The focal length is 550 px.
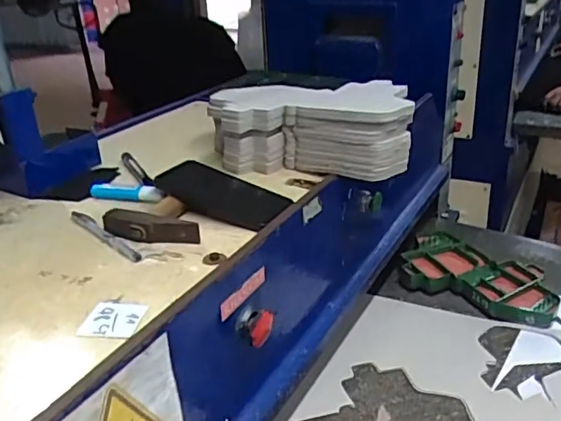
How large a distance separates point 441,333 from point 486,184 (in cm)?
108.5

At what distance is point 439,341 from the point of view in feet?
2.927

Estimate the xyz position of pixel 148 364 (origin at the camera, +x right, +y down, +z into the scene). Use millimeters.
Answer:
(-106, 124, 452)

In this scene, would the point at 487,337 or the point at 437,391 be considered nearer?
the point at 437,391

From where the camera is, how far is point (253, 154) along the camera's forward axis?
2.508ft

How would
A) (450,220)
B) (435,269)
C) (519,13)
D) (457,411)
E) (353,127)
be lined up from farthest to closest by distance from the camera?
(519,13) > (450,220) > (435,269) > (457,411) > (353,127)

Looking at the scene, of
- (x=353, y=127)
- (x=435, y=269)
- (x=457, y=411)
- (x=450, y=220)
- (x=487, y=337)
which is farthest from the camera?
(x=450, y=220)

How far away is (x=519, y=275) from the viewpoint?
1.018 meters

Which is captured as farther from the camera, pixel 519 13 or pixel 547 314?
pixel 519 13

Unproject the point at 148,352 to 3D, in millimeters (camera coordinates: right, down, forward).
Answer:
(-105, 113, 448)

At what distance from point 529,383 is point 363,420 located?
262mm

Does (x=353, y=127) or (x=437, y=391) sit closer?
(x=353, y=127)

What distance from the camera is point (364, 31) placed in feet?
3.669

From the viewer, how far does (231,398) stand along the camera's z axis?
0.614 meters

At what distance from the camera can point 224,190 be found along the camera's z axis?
69.0cm

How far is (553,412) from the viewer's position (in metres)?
0.760

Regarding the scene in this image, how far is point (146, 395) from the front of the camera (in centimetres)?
46.3

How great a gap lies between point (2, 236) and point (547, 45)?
2.456 metres

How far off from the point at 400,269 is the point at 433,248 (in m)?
0.125

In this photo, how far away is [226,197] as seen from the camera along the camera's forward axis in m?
0.684

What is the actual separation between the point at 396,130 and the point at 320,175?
11.7 centimetres

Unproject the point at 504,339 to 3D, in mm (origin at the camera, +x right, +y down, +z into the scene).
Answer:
(368, 213, 893)

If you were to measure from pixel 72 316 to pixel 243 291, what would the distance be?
163mm
